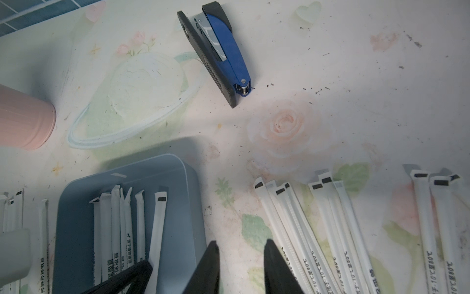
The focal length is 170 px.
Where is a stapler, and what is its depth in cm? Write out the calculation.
Pixel: (208, 32)
Opposite edges: (199, 13), (245, 96)
Span in the image = sqrt((245 - 199)**2 + (96 - 13)**2) = 95 px
Real span ~ 14.1 cm
Depth = focal length * real span / span in the image = 170 * 14.1 / 95 = 25.2 cm
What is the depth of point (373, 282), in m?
0.159
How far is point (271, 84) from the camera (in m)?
0.229
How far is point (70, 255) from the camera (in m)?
0.214
